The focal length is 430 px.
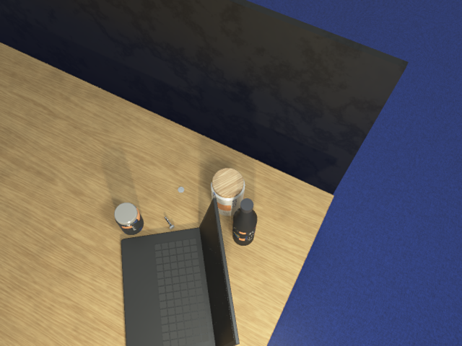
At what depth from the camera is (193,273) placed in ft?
3.668

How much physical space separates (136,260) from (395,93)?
5.313ft

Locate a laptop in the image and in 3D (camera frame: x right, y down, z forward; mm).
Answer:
(179, 287), at (-133, 296, 1101)

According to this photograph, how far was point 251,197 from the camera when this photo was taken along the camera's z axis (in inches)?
48.32

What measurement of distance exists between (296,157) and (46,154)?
0.814 meters

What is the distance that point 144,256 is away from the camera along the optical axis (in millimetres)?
1136

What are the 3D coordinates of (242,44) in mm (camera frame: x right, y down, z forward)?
(30, -346, 1147)

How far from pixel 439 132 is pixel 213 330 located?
1561 millimetres

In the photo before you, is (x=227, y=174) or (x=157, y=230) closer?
(x=227, y=174)

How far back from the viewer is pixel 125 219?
109.3cm

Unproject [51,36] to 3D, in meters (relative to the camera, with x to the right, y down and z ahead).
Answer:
(-0.684, -0.522, 1.630)

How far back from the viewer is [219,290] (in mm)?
975

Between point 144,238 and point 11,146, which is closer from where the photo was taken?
point 144,238

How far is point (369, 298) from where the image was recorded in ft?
5.622

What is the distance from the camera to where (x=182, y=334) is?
1052mm

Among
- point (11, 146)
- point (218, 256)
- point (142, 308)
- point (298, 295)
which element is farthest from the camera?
point (298, 295)

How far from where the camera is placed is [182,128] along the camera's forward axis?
52.17 inches

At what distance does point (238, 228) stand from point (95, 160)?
509mm
